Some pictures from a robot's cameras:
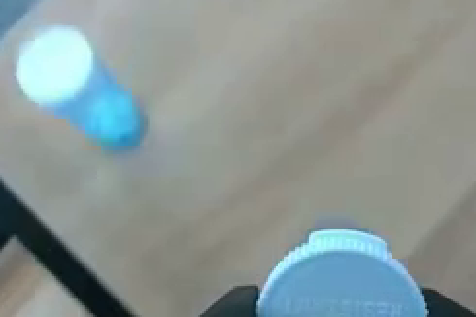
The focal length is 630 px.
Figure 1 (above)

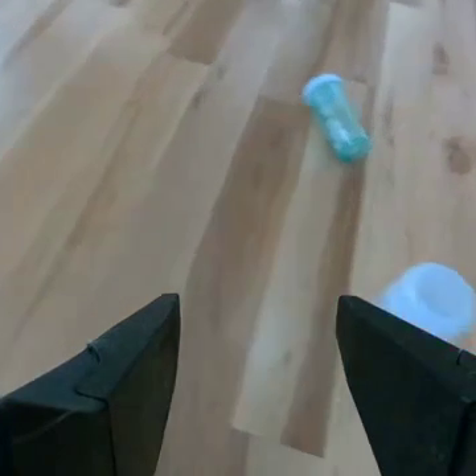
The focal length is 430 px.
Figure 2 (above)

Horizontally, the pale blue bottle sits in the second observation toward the right.
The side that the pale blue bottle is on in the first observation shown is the left.
